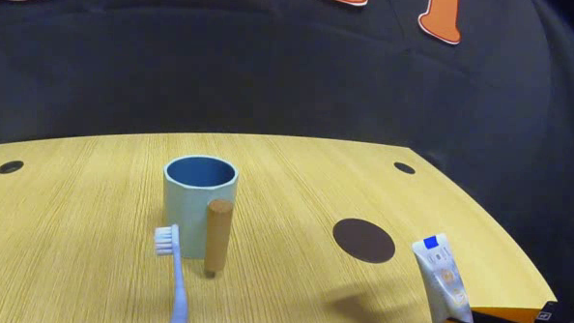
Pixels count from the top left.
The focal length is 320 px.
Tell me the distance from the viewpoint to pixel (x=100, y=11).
45.4 centimetres.

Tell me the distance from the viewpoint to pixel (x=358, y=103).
76.6 centimetres.

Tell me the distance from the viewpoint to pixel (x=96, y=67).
51.3 centimetres.

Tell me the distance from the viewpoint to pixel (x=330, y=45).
65.2 centimetres.

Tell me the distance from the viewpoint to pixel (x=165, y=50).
55.0 centimetres.

